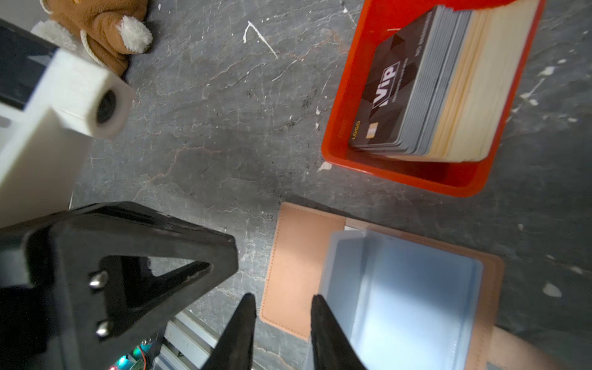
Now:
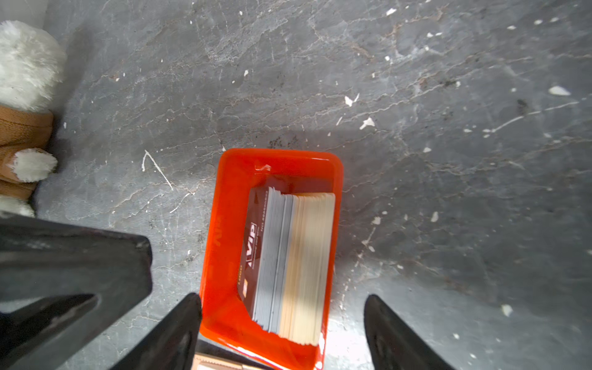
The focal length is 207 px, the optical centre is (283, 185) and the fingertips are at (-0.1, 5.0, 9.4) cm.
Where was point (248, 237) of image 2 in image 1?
[376, 85]
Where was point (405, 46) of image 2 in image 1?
out of view
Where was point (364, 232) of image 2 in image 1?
[527, 85]
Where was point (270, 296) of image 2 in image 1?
[423, 117]
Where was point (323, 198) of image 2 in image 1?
[518, 5]
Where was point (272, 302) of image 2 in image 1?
[424, 123]
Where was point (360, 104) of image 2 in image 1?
out of view
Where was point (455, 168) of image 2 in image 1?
out of view
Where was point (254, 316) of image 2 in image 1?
[397, 139]
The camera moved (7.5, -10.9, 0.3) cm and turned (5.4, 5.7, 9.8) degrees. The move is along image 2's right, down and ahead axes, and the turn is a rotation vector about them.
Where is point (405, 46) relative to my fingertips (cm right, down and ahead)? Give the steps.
Match in image 1: out of view, so can't triangulate
Depth ≈ 16.4 cm
Right of the camera ≈ 9.7 cm
Down from the camera ≈ -10.4 cm
Offset = (right, down, depth) − fingertips = (9.7, -10.4, 16.4) − (-0.1, 5.0, 9.4) = (9.8, -15.4, 7.0) cm
Between the fingers? no
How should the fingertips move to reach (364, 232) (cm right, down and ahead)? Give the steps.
Match in image 1: (527, 85)
Lens distortion: small
Corrected for the turn = (527, 85) rotated by (-5.4, -5.7, -9.8) degrees = (458, 84)
Disparity in y = 84 − 232 = -148 px
Pixels from centre = 84 − 185 = -101 px
Depth = (focal length × move down − pixels from centre × move ahead) ÷ disparity = (207 × (-10.9) − (-101) × 0.3) ÷ (-148) = (-2256.3 − (-30.3)) ÷ (-148) = -2226 ÷ (-148) = 15.0 cm
Right of the camera ≈ 5.9 cm
Down from the camera ≈ 3.2 cm
Offset = (right, down, depth) − fingertips = (5.9, 3.2, 15.0) − (-0.1, 5.0, 9.4) = (6.0, -1.8, 5.6) cm
Between the fingers? no
